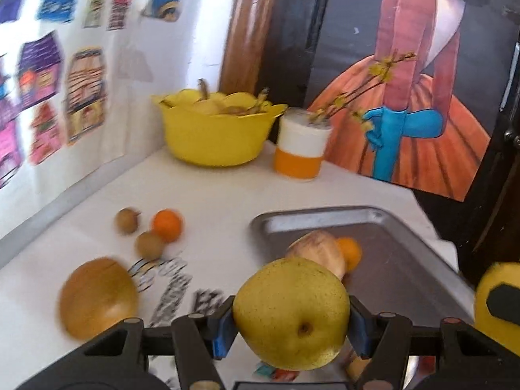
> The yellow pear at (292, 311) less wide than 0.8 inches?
nope
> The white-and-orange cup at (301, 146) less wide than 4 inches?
yep
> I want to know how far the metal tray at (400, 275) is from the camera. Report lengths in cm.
30.2
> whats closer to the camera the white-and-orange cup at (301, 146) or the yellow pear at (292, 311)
yellow pear
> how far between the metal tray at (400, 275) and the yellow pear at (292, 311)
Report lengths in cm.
22.3
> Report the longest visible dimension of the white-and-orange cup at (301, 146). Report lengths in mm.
105
